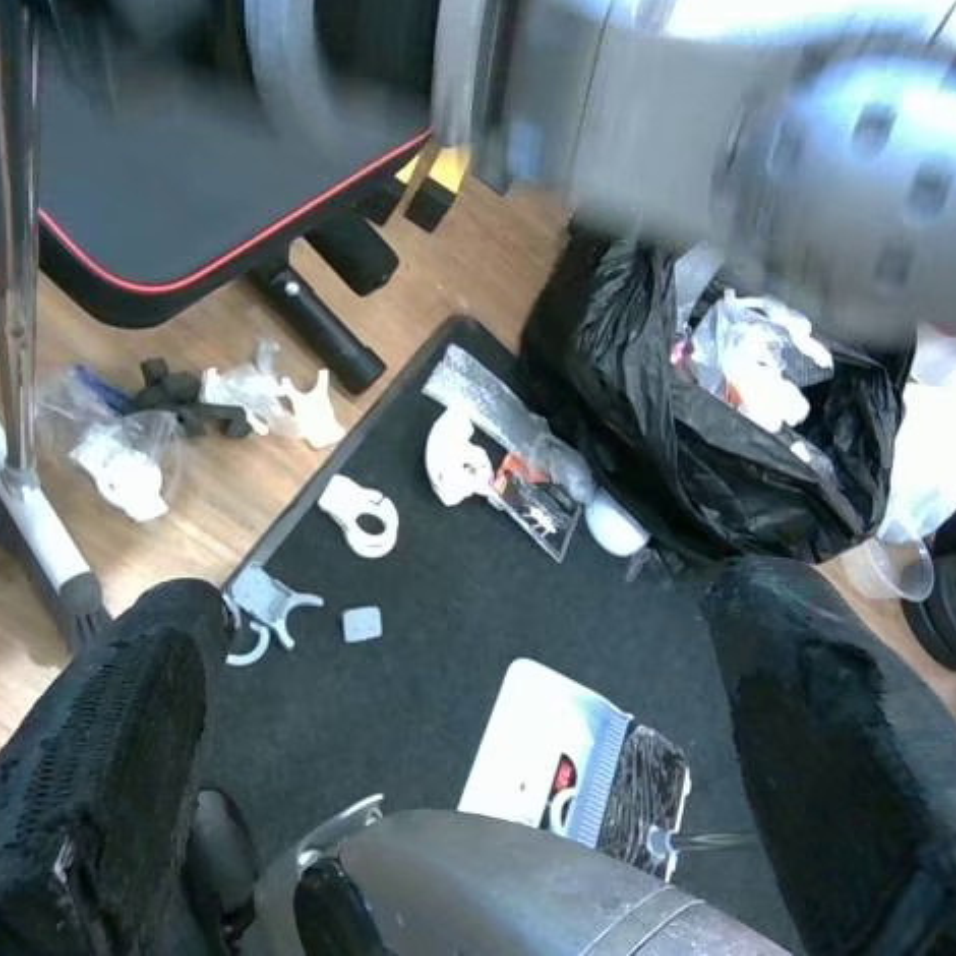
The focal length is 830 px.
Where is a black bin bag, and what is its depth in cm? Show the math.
Pixel: (714, 487)
Opposite edges: (524, 344), (888, 490)
Apparent size = sqrt((888 - 524)^2 + (490 - 344)^2) = 392 px
Physical size ≈ 47.8 cm
Depth = focal length * physical size / apparent size = 830 * 47.8 / 392 = 101.2 cm
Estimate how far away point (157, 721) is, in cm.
7.9
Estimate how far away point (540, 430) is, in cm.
103.6
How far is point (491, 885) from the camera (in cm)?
34.6
